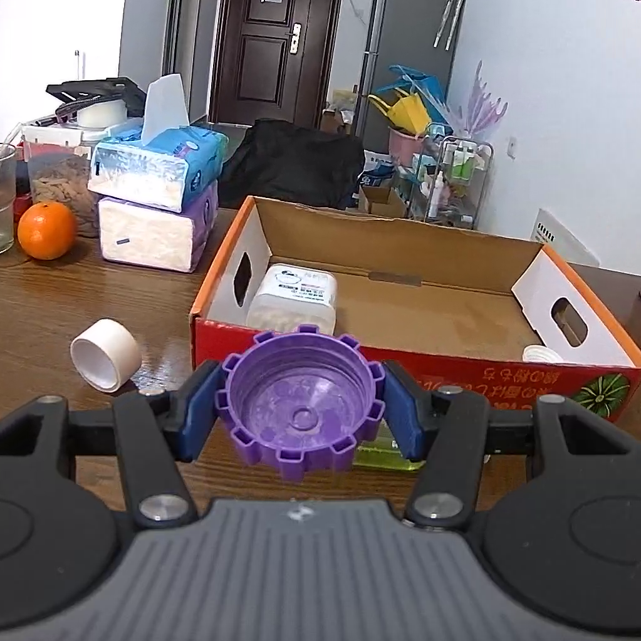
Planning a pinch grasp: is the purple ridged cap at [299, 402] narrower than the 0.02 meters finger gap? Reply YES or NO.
NO
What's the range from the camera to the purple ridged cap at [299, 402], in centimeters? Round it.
14 centimeters
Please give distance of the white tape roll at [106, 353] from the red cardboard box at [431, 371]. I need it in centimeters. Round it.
20 centimeters
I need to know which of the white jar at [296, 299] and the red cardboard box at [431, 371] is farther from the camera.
the white jar
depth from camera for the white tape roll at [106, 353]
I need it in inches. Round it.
11 inches
